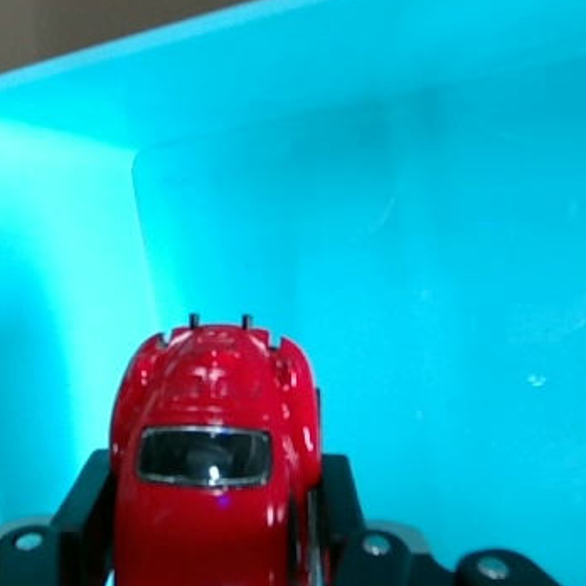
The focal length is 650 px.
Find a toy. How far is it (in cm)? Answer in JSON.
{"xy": [216, 492], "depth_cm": 12.7}
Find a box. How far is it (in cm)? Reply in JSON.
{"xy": [482, 319], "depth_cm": 23.3}
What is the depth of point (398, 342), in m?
0.24
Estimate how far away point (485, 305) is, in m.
0.23
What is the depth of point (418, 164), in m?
0.23
